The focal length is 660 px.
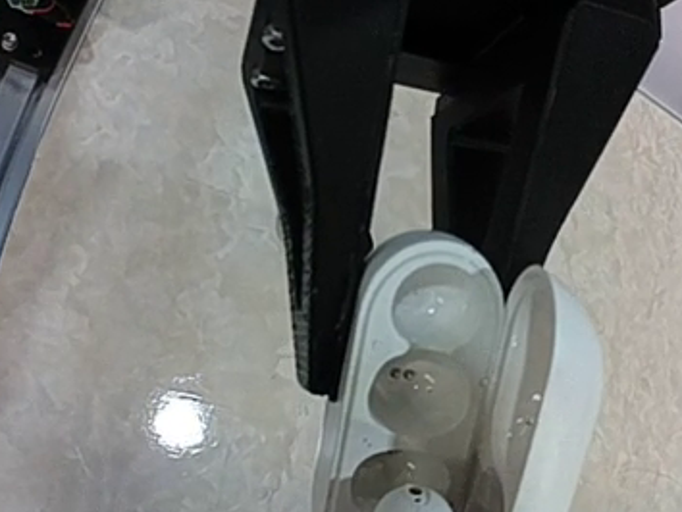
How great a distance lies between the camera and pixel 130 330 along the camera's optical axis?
39.7 centimetres

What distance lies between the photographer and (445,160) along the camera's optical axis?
0.148 metres

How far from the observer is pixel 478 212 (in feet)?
0.460

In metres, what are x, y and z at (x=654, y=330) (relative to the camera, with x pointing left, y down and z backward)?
(-0.322, 0.079, -0.624)

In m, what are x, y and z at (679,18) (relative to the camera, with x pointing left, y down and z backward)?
(-0.370, -0.264, -0.626)

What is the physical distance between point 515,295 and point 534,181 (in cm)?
2.0

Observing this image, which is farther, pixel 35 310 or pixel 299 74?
pixel 35 310

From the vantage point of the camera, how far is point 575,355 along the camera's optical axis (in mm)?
91

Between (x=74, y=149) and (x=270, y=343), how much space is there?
0.599 feet

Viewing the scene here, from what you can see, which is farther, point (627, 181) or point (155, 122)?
point (627, 181)

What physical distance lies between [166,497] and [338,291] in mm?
335

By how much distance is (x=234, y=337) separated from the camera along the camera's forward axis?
0.427 m

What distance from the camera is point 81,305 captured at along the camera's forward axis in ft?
1.265

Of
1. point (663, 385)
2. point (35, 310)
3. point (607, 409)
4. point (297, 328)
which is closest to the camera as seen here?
point (297, 328)

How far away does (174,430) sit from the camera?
1.304 ft

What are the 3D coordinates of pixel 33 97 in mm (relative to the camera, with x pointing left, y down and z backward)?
(203, -102, -392)

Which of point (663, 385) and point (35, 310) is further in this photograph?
point (663, 385)

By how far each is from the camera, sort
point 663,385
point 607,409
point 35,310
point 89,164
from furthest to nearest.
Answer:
point 663,385 > point 607,409 > point 89,164 > point 35,310

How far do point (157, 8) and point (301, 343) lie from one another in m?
0.404

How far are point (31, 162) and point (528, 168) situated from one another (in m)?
0.363

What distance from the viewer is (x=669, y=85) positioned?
74.3 centimetres

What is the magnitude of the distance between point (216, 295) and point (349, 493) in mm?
334

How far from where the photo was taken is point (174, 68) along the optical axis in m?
0.441
